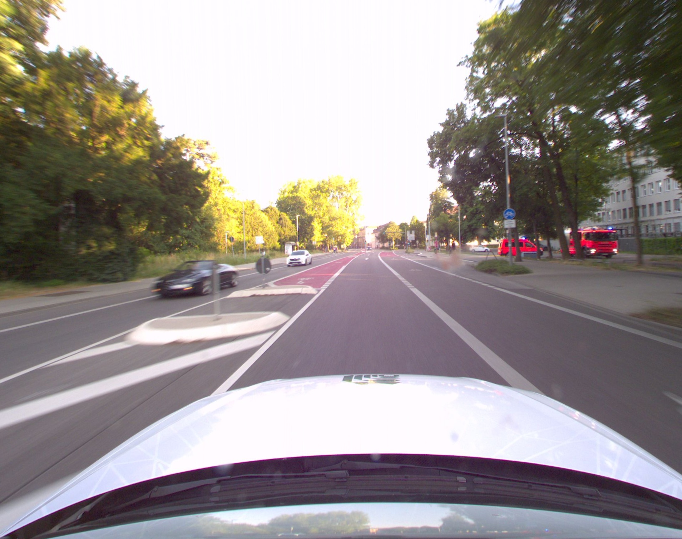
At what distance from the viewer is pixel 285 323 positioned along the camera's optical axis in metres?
7.13

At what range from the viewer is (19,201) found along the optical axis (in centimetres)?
1388

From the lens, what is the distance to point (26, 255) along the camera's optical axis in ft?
64.9

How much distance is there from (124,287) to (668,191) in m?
64.8

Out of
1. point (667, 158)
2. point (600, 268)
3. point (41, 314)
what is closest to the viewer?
point (667, 158)

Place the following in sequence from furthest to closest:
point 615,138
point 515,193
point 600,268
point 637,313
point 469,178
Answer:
point 469,178, point 515,193, point 600,268, point 637,313, point 615,138

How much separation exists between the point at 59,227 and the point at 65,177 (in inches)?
292

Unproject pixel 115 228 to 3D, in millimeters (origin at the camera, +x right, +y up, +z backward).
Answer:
(-12060, 2251, -19622)

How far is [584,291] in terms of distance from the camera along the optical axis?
34.4ft

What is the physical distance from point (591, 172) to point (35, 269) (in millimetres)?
38201

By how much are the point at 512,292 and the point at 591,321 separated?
4.51 m

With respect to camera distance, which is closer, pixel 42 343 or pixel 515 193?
pixel 42 343

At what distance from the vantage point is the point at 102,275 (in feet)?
60.8

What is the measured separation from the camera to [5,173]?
14.6 m

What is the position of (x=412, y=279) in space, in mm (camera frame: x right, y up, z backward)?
(3361, -430, -15781)

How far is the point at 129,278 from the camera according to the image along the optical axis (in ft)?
65.9

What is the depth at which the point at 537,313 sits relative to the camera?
758cm

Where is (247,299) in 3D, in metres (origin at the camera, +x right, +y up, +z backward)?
(-2.86, -0.88, -11.26)

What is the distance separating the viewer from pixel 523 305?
28.2ft

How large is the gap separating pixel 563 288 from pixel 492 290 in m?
2.57

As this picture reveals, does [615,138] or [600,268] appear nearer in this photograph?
[615,138]

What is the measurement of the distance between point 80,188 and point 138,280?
747 centimetres
